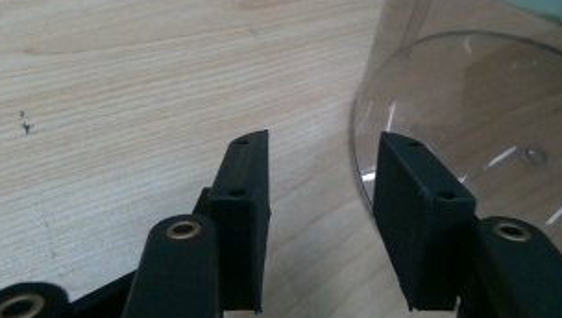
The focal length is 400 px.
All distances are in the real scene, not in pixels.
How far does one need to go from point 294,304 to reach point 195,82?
92mm

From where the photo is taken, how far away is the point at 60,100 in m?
0.149

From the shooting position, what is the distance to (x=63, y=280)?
0.117 meters

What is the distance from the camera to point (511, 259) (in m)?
0.062

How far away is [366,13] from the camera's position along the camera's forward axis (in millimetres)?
190

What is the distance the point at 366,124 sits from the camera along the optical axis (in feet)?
0.508

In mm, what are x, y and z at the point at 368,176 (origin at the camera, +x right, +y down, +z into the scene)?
(31, 6, 144)

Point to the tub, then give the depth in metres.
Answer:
[488, 108], 0.165 metres

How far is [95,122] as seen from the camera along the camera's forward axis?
0.146 metres

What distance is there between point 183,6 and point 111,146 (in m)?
0.078

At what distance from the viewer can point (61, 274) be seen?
0.118 m

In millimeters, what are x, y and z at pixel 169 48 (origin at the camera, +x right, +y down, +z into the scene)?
(-47, -46, 167)

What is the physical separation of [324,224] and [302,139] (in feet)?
0.112

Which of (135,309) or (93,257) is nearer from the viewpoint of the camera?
(135,309)

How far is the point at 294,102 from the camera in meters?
0.158

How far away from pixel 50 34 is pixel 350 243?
0.479 feet

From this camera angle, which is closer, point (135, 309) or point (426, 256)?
point (135, 309)

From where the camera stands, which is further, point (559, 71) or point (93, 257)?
point (559, 71)
